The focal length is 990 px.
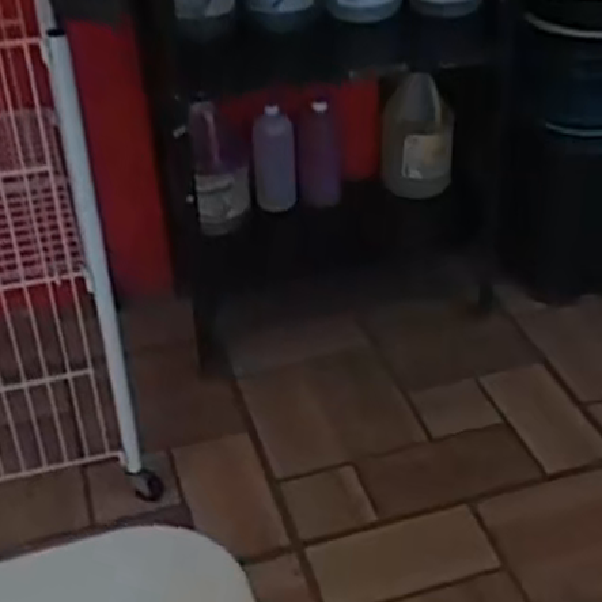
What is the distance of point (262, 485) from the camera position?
1684mm

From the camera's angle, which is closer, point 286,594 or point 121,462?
point 286,594

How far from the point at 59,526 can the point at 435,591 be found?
0.62 meters

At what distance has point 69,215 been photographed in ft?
4.70

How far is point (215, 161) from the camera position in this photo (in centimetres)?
187.2

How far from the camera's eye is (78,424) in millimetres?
1636

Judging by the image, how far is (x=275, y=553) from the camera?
1.55m

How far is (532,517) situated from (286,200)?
797 mm

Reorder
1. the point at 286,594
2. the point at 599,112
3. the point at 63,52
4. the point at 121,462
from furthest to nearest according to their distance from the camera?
1. the point at 599,112
2. the point at 121,462
3. the point at 286,594
4. the point at 63,52

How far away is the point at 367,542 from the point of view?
60.96 inches

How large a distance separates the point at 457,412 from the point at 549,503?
34.2 centimetres

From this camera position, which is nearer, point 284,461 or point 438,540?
point 438,540

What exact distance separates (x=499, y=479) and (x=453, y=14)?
0.86 metres

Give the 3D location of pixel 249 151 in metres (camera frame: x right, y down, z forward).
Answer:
(-0.096, -0.282, 1.889)

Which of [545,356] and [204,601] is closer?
[204,601]

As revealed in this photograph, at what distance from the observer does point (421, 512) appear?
1.64m

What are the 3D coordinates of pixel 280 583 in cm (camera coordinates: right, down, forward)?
(-3.0, 42.6, 149.0)

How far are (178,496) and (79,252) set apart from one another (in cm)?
47.8

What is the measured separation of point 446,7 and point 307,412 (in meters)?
0.84

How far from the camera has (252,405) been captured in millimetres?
2064

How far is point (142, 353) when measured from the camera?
2041 mm

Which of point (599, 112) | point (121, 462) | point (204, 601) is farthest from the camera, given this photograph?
point (599, 112)

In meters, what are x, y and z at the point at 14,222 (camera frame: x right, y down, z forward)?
(-0.393, -0.108, 1.400)
